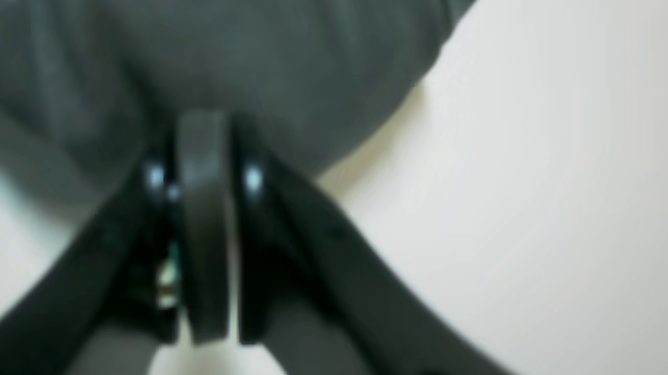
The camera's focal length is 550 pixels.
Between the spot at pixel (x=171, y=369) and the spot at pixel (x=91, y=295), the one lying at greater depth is the spot at pixel (x=171, y=369).
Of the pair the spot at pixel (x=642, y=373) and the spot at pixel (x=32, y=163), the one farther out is the spot at pixel (x=642, y=373).
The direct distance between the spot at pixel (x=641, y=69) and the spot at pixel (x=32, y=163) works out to 9.6 in.
